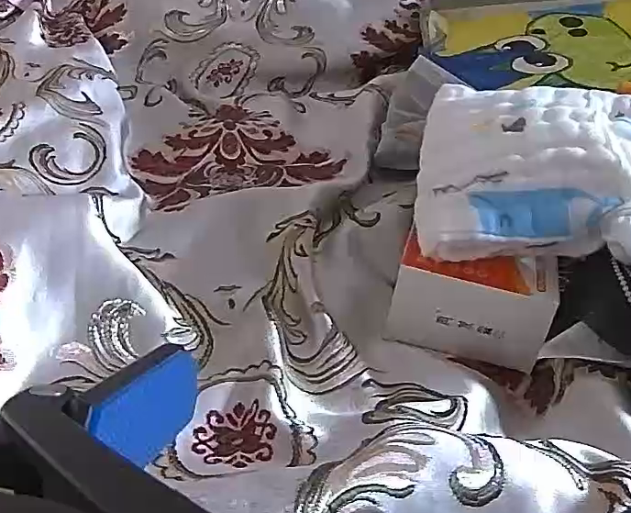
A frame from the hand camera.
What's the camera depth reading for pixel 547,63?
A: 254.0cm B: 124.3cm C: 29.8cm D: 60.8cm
D
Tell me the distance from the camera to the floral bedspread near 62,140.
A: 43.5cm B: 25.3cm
A
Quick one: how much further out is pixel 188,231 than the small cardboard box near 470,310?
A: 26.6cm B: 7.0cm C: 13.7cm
B
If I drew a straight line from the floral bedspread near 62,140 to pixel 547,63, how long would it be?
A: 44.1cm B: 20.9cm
A
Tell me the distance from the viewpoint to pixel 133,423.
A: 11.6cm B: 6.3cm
A
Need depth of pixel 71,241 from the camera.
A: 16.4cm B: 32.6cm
B
